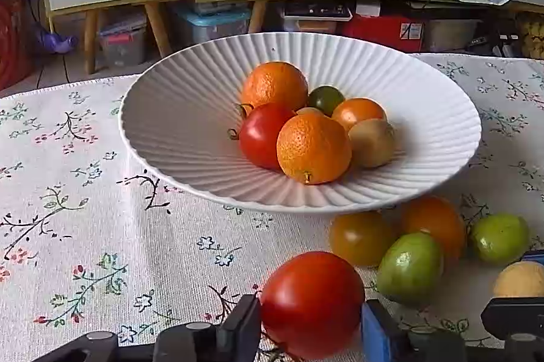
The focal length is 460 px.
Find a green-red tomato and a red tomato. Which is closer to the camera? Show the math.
Green-red tomato: pixel (411, 266), depth ≈ 17.8 cm
Red tomato: pixel (313, 305), depth ≈ 14.0 cm
Comparison: 14.0 < 17.8
Closer to the camera: red tomato
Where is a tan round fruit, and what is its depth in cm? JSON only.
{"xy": [525, 280], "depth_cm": 15.6}
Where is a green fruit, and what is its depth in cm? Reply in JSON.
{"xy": [499, 237], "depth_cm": 20.0}
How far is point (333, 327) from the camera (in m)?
0.142
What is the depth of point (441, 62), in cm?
39.9
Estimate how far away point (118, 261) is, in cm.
20.3
